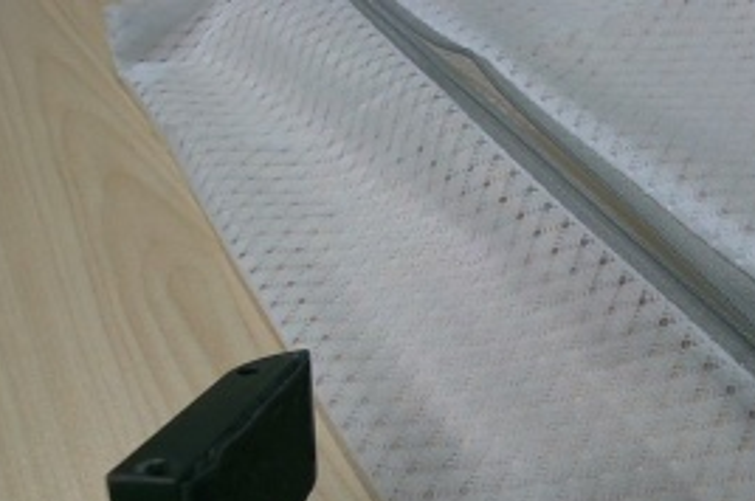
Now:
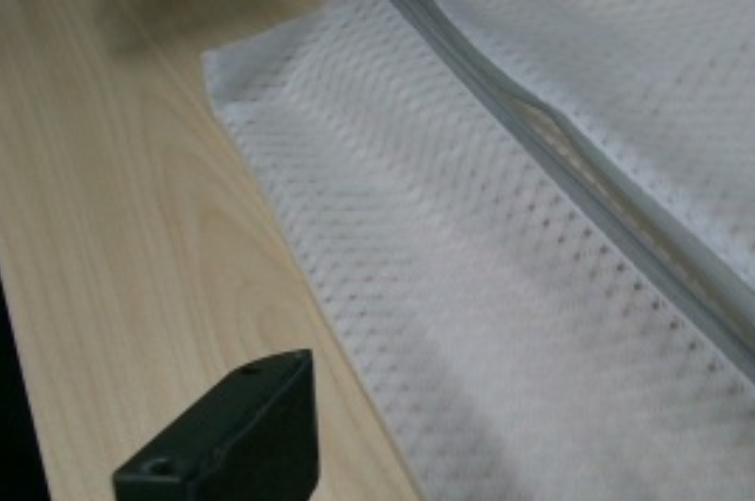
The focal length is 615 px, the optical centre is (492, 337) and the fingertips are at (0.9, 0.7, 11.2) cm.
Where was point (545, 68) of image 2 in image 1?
[467, 18]
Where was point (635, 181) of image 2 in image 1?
[568, 128]
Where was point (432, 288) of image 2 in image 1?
[355, 240]
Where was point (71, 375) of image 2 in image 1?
out of view
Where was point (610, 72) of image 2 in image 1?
[533, 24]
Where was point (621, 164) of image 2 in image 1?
[548, 109]
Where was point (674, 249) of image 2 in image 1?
[617, 199]
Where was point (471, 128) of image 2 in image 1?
[392, 76]
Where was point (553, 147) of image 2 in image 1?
[479, 93]
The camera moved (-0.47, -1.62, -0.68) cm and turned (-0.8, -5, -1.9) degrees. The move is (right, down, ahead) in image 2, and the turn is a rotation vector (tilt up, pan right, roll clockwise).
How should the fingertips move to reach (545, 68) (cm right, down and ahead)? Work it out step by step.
Same point in image 1: (467, 18)
Lens distortion: small
With the camera's turn undone = (467, 18) rotated by (0.8, 5, 1.9) degrees = (532, 7)
Shift in y = 7 - 68 = -61 px
Pixels from centre = 7 - 337 = -330 px
Depth = (focal length × move down - pixels from centre × move ahead) / shift = (615 × (-1.62) - (-330) × (-0.68)) / (-61) = (-996.3 - 224.4) / (-61) = -1220.7 / (-61) = 20.0 cm
Right of the camera = (x - centre x) × depth / focal length = (545 - 492) × 20.0 / 615 = 1.7 cm
Down from the camera = (y - centre y) × depth / focal length = (68 - 337) × 20.0 / 615 = -8.7 cm
From the fingertips = (right, down, depth) - fingertips = (1.7, -8.7, 20.0) - (0.9, 0.7, 11.2) = (0.8, -9.4, 8.8) cm
Between the fingers? no
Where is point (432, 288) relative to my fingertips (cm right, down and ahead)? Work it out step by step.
Same point in image 1: (355, 240)
Lens distortion: small
With the camera's turn undone = (355, 240) rotated by (0.8, 5, 1.9) degrees = (414, 229)
Shift in y = 229 - 288 = -59 px
Pixels from centre = 229 - 337 = -108 px
Depth = (focal length × move down - pixels from centre × move ahead) / shift = (615 × (-1.62) - (-108) × (-0.68)) / (-59) = (-996.3 - 73.44) / (-59) = -1069.74 / (-59) = 18.1 cm
Right of the camera = (x - centre x) × depth / focal length = (432 - 492) × 18.1 / 615 = -1.8 cm
Down from the camera = (y - centre y) × depth / focal length = (288 - 337) × 18.1 / 615 = -1.4 cm
From the fingertips = (right, down, depth) - fingertips = (-1.8, -1.4, 18.1) - (0.9, 0.7, 11.2) = (-2.7, -2.1, 6.9) cm
Between the fingers? no
